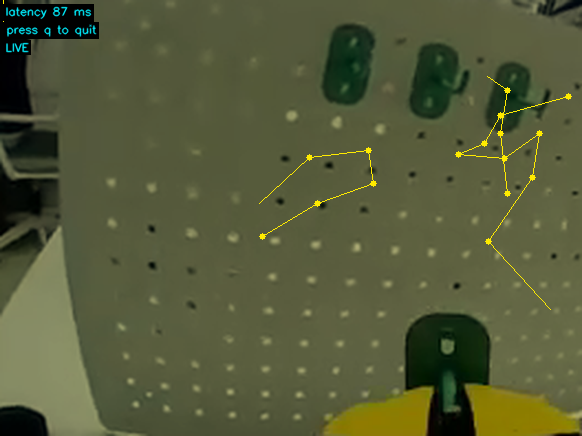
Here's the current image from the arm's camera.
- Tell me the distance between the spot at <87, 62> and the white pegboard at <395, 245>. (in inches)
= 8.7
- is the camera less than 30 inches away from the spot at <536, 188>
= yes
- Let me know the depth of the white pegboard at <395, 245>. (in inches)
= 11.6
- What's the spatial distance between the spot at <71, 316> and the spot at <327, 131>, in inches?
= 15.8
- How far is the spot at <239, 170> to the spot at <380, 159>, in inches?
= 3.3
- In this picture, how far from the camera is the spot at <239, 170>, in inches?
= 10.6
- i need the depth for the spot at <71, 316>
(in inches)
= 19.5
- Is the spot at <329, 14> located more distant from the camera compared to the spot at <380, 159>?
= no
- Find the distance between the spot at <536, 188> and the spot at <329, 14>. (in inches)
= 7.1
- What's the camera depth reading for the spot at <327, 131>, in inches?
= 10.3
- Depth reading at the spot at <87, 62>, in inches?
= 9.4
